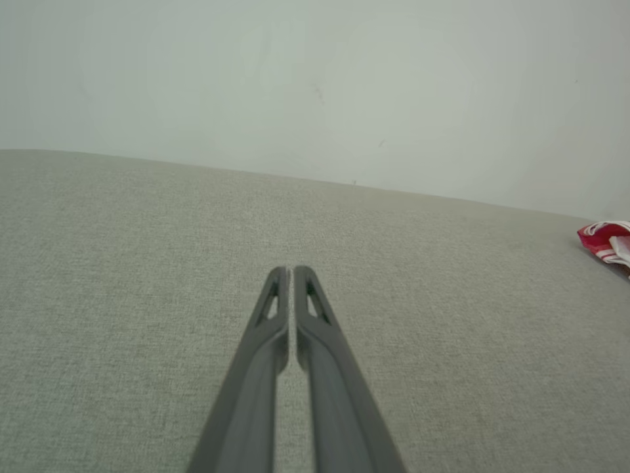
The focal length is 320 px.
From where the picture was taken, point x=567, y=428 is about 197 mm away.
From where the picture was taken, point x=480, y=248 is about 337 mm away.
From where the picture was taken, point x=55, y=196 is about 261 mm away.
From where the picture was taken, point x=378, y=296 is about 237 mm away.
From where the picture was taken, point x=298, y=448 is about 149 mm away.
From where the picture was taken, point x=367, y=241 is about 295 mm away.
